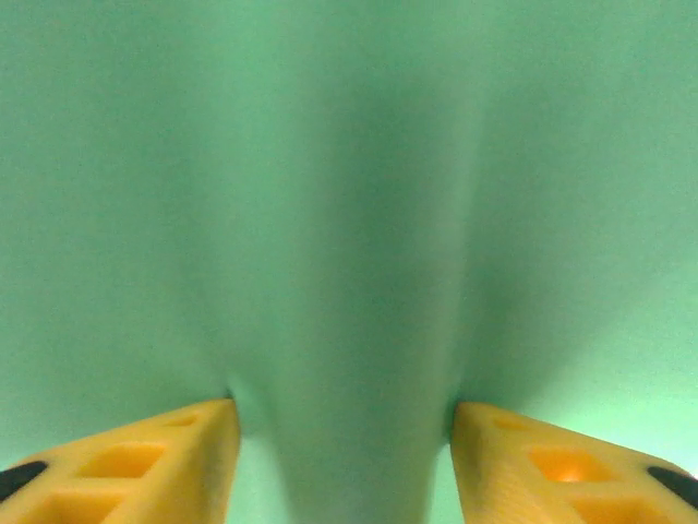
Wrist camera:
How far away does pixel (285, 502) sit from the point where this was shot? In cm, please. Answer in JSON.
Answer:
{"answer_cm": 10.2}
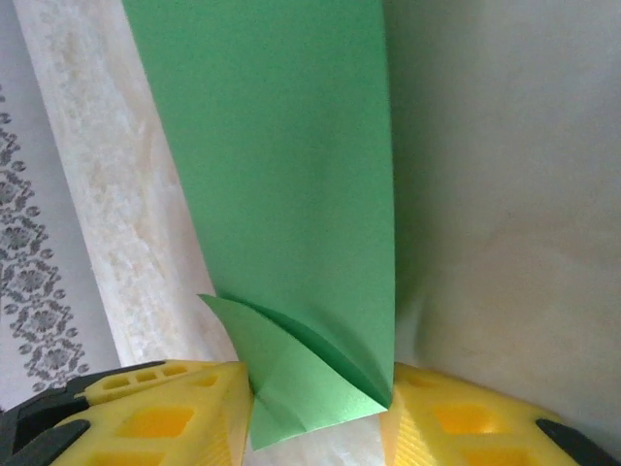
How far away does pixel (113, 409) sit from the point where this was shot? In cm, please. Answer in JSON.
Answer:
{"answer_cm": 6.8}
